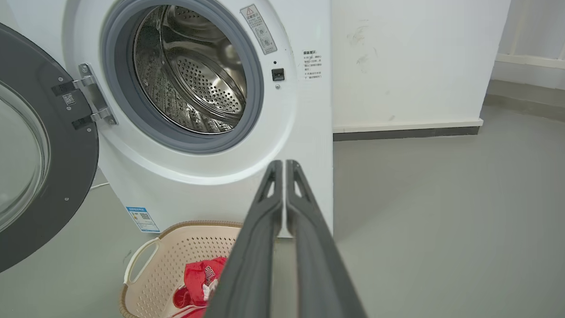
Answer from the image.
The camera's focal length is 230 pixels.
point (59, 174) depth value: 17.9 in
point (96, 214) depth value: 35.9 in
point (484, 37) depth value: 32.8 in
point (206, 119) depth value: 31.8 in
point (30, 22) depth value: 16.4 in
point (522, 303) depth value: 19.1 in
